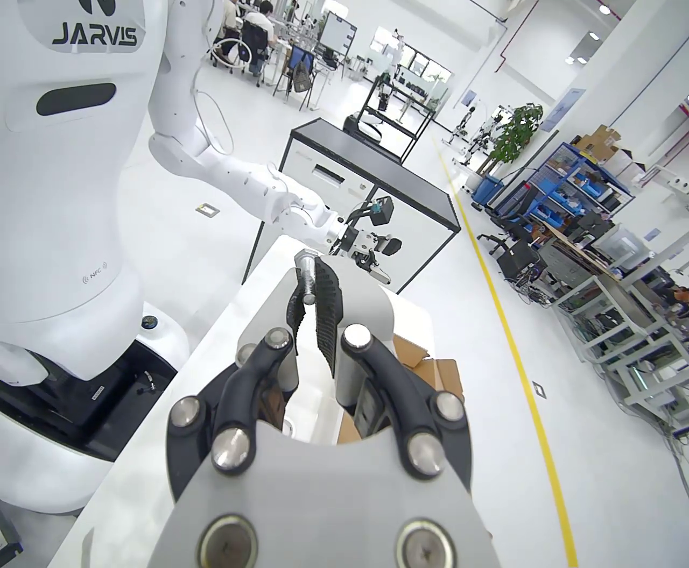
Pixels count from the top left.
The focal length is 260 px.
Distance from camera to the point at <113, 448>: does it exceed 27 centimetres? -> yes
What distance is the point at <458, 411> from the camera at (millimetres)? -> 69
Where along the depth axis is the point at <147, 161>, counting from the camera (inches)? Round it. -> 72
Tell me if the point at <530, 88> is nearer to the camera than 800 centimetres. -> yes
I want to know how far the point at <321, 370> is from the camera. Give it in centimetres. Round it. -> 58
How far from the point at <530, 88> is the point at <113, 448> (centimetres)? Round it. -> 800
